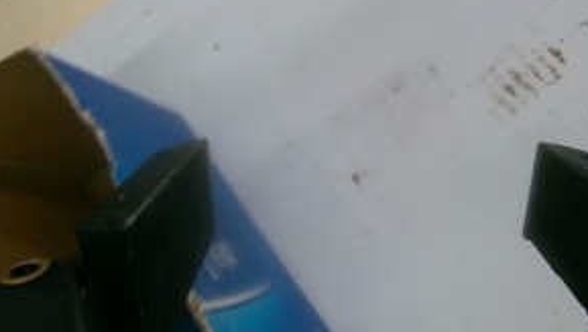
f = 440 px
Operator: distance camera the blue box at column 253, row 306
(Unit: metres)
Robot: 0.246
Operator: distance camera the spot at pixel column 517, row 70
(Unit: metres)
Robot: 0.324
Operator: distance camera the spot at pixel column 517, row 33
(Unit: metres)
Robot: 0.326
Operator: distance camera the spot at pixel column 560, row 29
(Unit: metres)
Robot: 0.320
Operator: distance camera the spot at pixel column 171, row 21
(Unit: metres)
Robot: 0.373
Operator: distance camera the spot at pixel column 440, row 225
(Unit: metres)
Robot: 0.327
